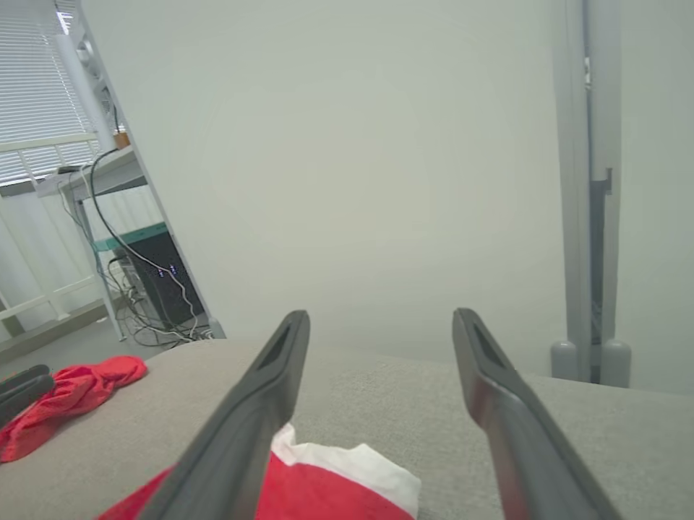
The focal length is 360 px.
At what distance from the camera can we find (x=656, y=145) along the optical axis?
0.409 metres

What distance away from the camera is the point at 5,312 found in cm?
204.7

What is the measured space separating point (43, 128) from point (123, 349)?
1457mm

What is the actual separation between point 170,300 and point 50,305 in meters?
0.978

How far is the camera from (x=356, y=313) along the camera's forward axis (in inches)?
30.74

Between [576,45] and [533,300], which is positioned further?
[533,300]

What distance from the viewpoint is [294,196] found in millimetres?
757

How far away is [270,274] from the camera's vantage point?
0.892 m

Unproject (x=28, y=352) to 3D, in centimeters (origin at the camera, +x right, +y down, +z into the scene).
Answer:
(-179.6, 52.1, 205.8)

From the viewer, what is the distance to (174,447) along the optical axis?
13.30 inches

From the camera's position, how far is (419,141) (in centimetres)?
57.0

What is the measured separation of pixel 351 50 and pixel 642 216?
486mm

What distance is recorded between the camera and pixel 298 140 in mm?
700

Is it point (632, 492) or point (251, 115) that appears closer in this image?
point (632, 492)

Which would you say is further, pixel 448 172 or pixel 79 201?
pixel 79 201

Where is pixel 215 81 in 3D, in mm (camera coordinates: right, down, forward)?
(-263, -357, 761)

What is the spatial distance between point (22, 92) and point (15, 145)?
313 millimetres

